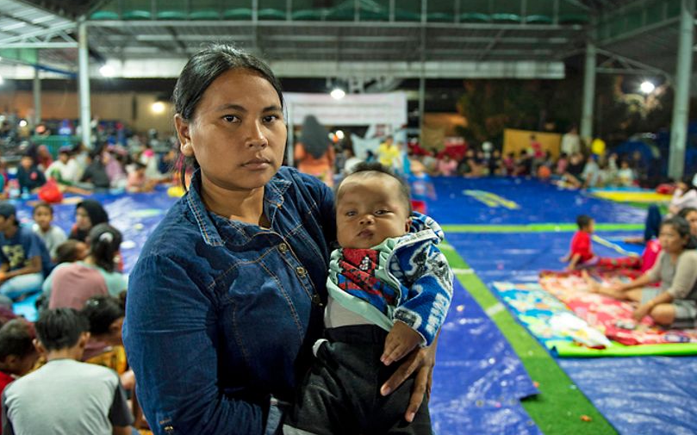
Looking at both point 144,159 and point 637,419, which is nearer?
point 637,419

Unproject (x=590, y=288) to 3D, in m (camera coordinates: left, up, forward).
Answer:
(-2.51, -0.74, 5.85)

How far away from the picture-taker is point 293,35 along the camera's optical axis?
1873cm

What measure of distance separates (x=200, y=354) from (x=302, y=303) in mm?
281

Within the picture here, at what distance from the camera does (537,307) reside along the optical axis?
5334 mm

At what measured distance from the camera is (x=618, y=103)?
21671 millimetres

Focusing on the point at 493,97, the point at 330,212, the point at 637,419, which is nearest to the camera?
the point at 330,212

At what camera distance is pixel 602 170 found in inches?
623

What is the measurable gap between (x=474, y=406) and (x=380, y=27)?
16.3m

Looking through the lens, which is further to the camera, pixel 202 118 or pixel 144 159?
pixel 144 159

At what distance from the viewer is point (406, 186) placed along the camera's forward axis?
181 cm

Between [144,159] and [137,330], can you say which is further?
[144,159]

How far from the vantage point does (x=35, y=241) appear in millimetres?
5402

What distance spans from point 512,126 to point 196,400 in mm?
21849

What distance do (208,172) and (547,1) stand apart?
19221mm

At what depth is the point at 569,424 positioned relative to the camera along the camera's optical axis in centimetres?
339

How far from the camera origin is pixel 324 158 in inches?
338

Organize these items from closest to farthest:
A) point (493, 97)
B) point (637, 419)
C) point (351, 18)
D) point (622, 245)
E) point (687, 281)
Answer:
point (637, 419) < point (687, 281) < point (622, 245) < point (351, 18) < point (493, 97)

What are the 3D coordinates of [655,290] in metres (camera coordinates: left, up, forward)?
(-2.83, -0.67, 5.21)

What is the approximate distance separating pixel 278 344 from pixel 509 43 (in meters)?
20.2

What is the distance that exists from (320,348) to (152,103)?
26629 mm

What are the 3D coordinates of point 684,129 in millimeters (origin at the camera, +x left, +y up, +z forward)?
(-8262, 2165, 13750)

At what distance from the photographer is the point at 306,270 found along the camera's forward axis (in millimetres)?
1376
